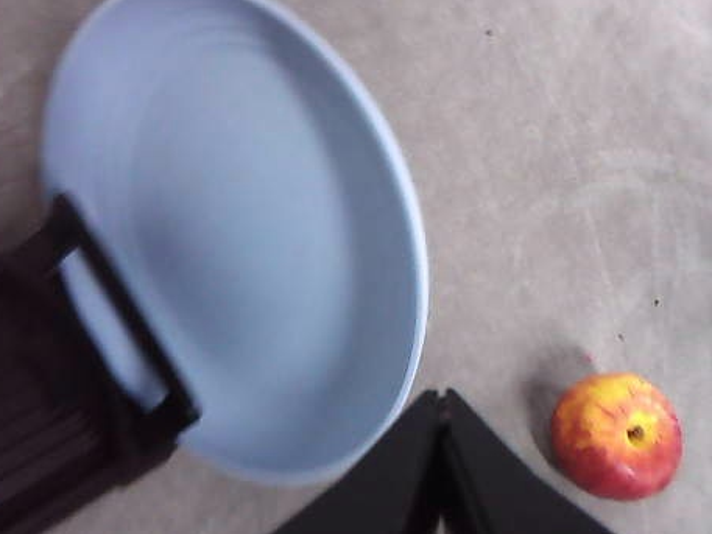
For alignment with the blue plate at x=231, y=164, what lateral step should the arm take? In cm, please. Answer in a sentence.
The off-center distance of the blue plate at x=231, y=164 from the gripper centerline is 8.8 centimetres left.
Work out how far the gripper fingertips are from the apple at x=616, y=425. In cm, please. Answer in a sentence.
From the end effector fingertips to the apple at x=616, y=425 it is 30.2 centimetres.
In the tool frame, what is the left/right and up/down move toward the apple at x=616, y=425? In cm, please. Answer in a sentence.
The in-plane displacement from the gripper axis to the apple at x=616, y=425 amounts to 10.0 centimetres right and 15.3 centimetres down.
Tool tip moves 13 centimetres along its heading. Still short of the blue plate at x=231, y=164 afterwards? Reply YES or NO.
YES
